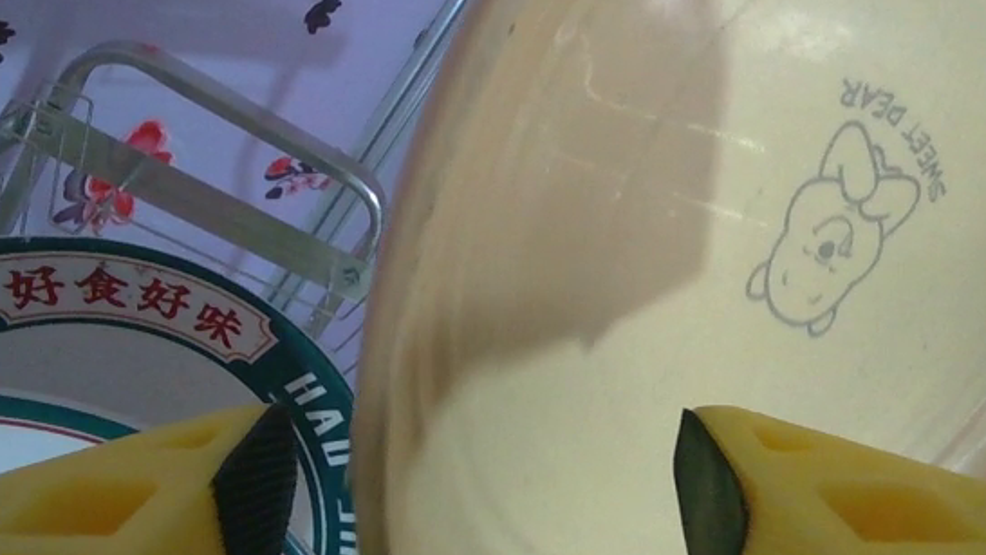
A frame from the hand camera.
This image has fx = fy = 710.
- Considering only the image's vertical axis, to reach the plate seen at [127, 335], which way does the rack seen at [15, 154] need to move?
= down
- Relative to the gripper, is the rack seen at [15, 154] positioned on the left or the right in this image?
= left
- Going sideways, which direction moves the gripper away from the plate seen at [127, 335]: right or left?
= right
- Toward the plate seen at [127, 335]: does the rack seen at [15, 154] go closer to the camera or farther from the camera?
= closer
